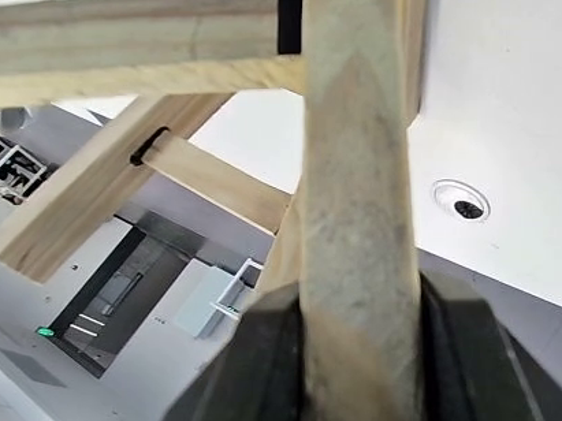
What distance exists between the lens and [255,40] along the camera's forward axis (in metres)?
0.128

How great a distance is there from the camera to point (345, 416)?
64 millimetres

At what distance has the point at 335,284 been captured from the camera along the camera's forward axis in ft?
0.243

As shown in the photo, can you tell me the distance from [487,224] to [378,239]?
0.321 meters

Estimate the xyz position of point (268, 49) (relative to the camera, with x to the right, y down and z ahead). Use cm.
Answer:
(-0.3, -4.5, 12.6)

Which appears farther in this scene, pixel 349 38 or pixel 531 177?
pixel 531 177

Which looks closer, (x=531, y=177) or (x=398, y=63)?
(x=398, y=63)

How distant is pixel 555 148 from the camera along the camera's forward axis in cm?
25.5

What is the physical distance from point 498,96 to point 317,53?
20.6 centimetres

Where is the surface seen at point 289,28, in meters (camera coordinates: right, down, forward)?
(0.003, -0.050, 0.125)

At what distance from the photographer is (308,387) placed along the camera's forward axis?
0.221 feet

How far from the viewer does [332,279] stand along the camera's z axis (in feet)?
0.245

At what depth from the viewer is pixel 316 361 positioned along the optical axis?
0.225 feet

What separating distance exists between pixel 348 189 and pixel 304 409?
4.2 cm

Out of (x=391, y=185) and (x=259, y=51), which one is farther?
(x=259, y=51)

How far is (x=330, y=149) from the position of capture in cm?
8.7

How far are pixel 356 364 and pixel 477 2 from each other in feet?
0.734

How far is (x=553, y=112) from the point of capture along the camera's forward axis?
0.240 meters

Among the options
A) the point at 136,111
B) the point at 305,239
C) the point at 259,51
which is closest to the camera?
the point at 305,239

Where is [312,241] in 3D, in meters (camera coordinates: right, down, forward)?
(0.006, 0.006, 0.080)

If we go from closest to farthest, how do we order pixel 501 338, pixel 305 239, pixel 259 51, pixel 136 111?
pixel 501 338 → pixel 305 239 → pixel 259 51 → pixel 136 111

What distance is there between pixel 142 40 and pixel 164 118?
134 millimetres

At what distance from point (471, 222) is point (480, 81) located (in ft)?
0.493
